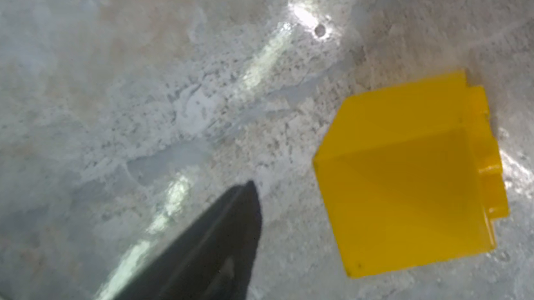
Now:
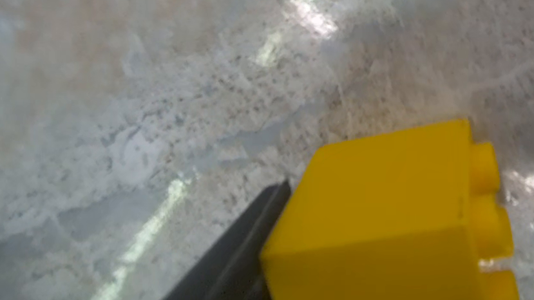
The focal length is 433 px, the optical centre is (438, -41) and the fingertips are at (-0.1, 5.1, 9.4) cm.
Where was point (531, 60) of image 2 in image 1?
[515, 21]
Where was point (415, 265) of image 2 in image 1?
[430, 161]
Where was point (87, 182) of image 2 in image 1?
[154, 133]
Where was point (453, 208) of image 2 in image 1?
[455, 117]
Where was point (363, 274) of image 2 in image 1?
[392, 169]
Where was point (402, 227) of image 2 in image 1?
[421, 133]
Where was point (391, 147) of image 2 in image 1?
[406, 89]
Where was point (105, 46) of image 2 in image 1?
[174, 18]
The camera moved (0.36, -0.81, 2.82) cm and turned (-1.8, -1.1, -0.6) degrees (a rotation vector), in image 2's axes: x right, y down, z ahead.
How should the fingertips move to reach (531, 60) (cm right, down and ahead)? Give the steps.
Match in image 1: (515, 21)
Lens distortion: small
Without the rotation = (515, 21) rotated by (1.8, 1.1, 0.6) degrees = (523, 8)
Parallax in y = 8 − 60 = -52 px
Pixels from centre = 8 − (-41) = 49 px
Depth = (focal length × move down − pixels from centre × move ahead) / parallax = (433 × (-0.81) − 49 × 2.82) / (-52) = (-350.73 − 138.18) / (-52) = -488.91 / (-52) = 9.4 cm
Right of the camera ≈ 2.0 cm
Down from the camera ≈ 2.0 cm
From the fingertips = (right, down, depth) − fingertips = (2.0, 2.0, 9.4) − (-0.1, 5.1, 9.4) = (2.1, -3.1, 0.0) cm
Between the fingers? no
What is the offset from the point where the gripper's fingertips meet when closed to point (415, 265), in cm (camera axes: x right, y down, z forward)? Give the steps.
Match in image 1: (430, 161)
Lens distortion: small
Without the rotation = (430, 161) rotated by (1.8, 1.1, 0.6) degrees = (436, 145)
Parallax in y = 145 − 265 = -120 px
Pixels from centre = 145 − (-41) = 186 px
Depth = (focal length × move down − pixels from centre × move ahead) / parallax = (433 × (-0.81) − 186 × 2.82) / (-120) = (-350.73 − 524.52) / (-120) = -875.25 / (-120) = 7.3 cm
Right of the camera ≈ -0.4 cm
Down from the camera ≈ 4.8 cm
From the fingertips = (right, down, depth) − fingertips = (-0.4, 4.8, 7.3) − (-0.1, 5.1, 9.4) = (-0.3, -0.3, -2.1) cm
Between the fingers? maybe
